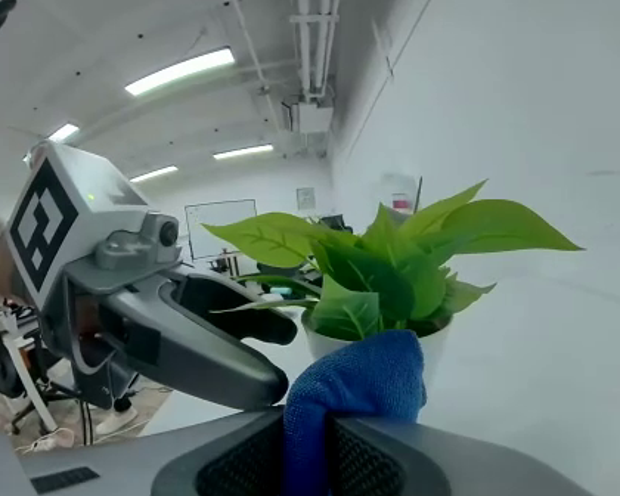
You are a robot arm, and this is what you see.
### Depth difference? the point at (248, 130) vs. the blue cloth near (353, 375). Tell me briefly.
4.42 metres farther.

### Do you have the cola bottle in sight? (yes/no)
No

